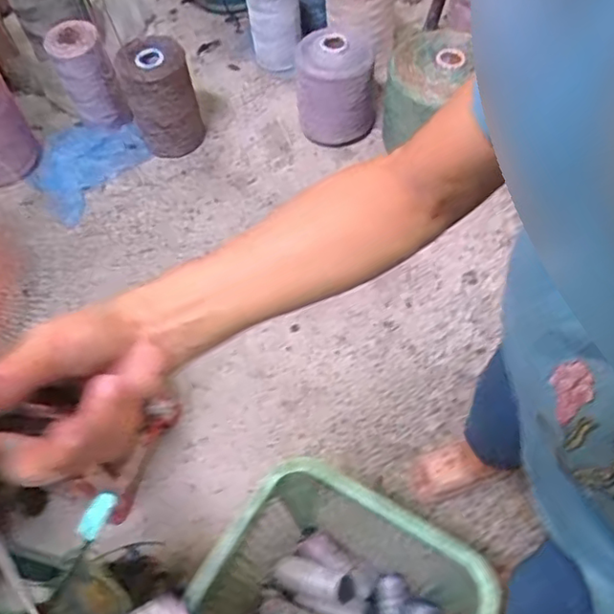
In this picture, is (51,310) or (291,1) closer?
(51,310)

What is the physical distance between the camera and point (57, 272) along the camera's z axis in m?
1.465

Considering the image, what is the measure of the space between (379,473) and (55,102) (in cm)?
140.2

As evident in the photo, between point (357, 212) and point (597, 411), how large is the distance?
18.3 centimetres

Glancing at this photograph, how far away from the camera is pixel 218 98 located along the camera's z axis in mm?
1742

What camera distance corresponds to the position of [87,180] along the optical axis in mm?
1613

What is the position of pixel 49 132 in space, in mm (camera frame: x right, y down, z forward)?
(-736, -499, 1704)

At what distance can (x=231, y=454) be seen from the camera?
1238 millimetres

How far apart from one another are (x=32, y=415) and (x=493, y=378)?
548 mm

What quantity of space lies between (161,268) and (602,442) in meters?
1.325

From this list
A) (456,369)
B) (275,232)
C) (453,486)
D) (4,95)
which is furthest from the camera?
(4,95)

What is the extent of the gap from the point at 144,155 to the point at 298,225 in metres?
1.389

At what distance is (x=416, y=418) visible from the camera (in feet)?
4.149

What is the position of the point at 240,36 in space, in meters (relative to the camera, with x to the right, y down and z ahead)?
(-0.209, -0.848, 1.872)

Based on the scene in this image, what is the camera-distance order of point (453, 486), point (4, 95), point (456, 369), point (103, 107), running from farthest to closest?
point (103, 107)
point (4, 95)
point (456, 369)
point (453, 486)

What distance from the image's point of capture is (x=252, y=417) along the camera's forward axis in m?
1.277

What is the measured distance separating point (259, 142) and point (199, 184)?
0.212m

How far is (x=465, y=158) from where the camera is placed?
1.211ft

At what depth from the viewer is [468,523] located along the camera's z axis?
1146 millimetres

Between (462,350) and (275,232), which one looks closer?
(275,232)

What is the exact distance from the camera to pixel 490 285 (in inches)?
55.62

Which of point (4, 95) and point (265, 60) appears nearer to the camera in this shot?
point (4, 95)

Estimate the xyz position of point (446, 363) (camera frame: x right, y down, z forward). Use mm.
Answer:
(309, 127, 1326)
